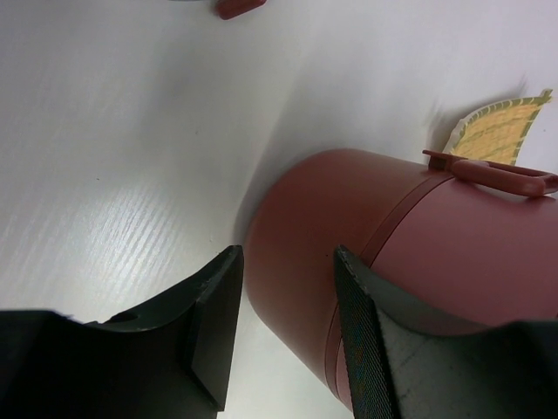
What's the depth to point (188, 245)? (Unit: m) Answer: about 0.200 metres
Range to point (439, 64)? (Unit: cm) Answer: about 29.6 centimetres
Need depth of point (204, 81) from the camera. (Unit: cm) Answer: about 17.4 centimetres
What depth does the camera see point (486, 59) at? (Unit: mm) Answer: about 344 millimetres
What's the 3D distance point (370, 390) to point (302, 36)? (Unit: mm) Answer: about 189 millimetres
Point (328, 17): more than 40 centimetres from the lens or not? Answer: no
